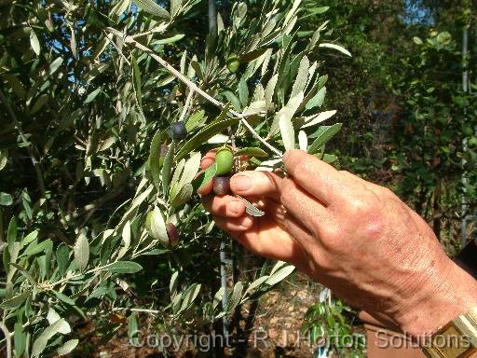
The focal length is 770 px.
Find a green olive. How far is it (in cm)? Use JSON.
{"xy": [224, 160], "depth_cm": 57.9}
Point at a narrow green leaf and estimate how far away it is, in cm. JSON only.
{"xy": [205, 136], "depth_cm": 55.2}
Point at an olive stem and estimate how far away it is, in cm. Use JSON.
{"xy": [195, 89], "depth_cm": 58.4}
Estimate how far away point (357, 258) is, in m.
0.606
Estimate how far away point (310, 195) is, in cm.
60.1
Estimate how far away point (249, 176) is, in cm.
59.4
